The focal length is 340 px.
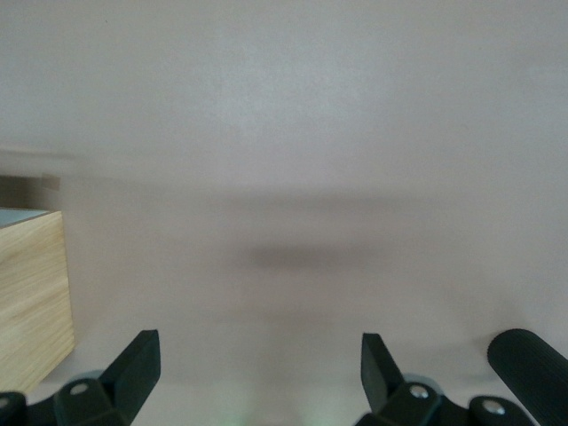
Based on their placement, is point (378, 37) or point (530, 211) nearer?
point (378, 37)

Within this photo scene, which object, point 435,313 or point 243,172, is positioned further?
point 435,313

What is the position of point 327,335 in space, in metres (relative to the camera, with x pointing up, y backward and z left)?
(-0.210, -0.597, -0.073)

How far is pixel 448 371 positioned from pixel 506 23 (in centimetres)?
56.5

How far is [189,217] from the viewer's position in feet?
1.818

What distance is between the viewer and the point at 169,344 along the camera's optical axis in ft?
1.998

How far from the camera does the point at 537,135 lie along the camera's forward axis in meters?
0.512

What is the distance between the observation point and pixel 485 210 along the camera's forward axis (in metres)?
0.540

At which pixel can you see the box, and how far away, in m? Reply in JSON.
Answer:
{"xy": [31, 297], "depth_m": 0.502}

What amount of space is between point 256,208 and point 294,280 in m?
0.136

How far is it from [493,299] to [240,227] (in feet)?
1.448

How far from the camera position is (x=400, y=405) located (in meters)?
0.100

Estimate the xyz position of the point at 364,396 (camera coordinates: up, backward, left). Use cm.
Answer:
(-33.3, -62.5, -14.3)

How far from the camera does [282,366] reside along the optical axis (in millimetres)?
614

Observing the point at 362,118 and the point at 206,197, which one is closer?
the point at 362,118

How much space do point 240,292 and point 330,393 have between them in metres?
0.256

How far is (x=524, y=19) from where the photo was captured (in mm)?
476

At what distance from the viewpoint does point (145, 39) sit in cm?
49.4
